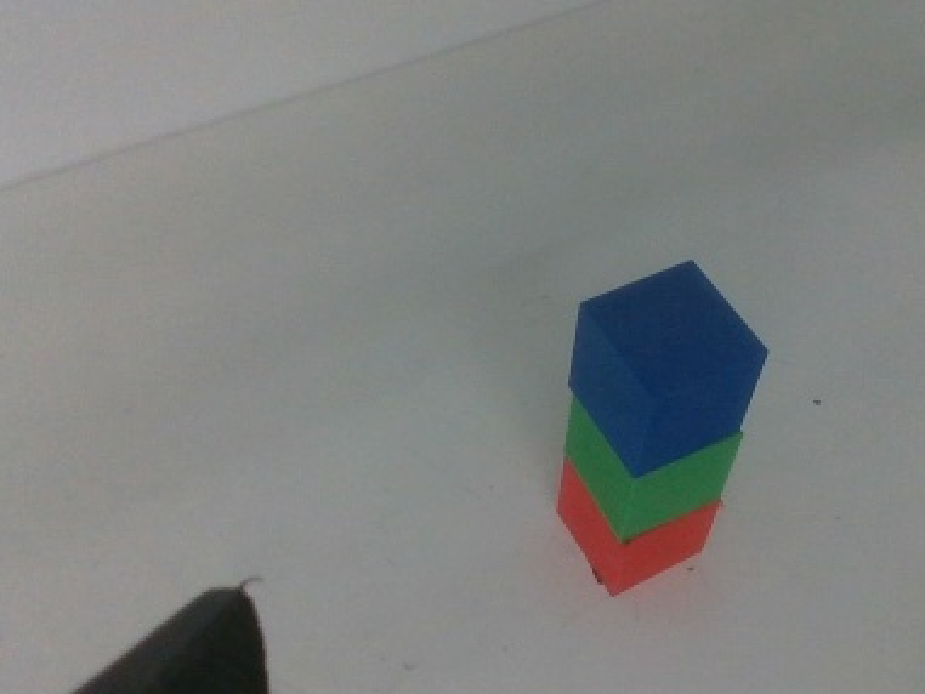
Which side of the fingers is the blue cube @ (668, 350) on, and how far over? Give it in cm. Just the number. Use signs: + is right. 3.3
Question for the scene: gripper goes 10 cm ahead in its facing direction — is the blue cube @ (668, 350) still beyond it? Yes or no? Yes.
